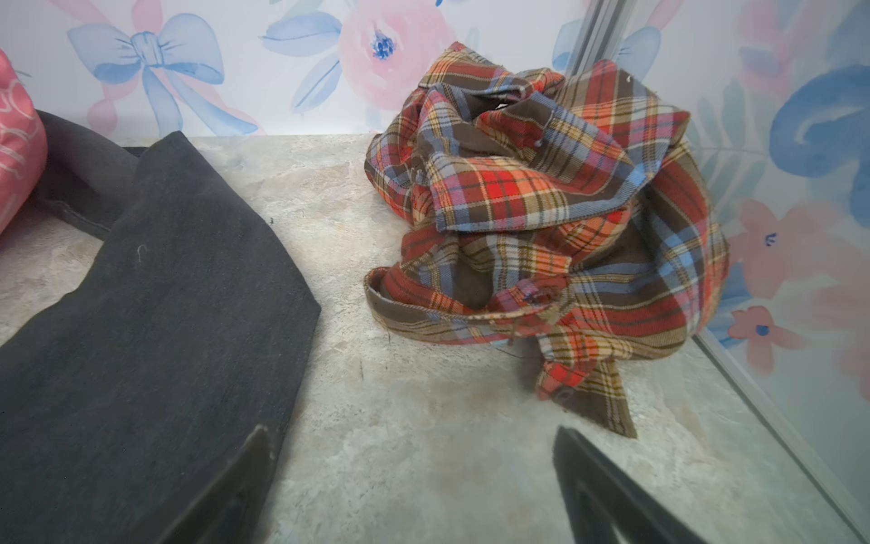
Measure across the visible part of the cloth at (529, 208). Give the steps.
Physical size: about 27.5 cm
Edge pixels: (374, 138), (720, 295)
Apparent size = sqrt((720 - 374)^2 + (295 - 138)^2) = 380 px
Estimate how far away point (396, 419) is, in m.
0.171
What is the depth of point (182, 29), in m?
0.319
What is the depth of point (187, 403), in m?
0.158
